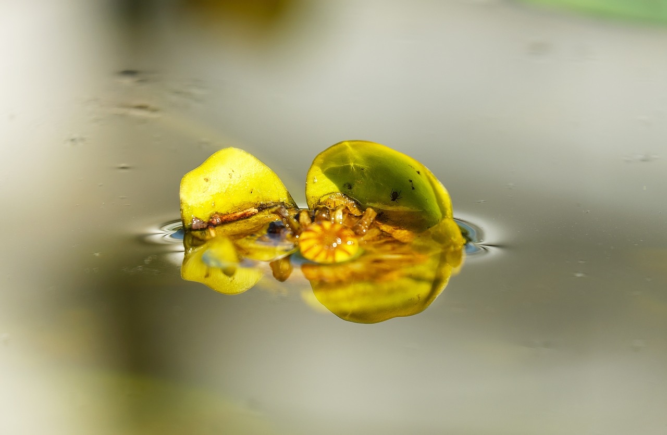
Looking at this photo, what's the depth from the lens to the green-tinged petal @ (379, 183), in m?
around 0.157m
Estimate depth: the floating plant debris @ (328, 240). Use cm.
around 15.3cm
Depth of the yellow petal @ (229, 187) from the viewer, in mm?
around 158mm
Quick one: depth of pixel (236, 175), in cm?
around 15.8cm
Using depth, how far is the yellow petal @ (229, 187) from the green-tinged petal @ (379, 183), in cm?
around 2.3cm
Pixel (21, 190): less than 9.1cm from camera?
nope
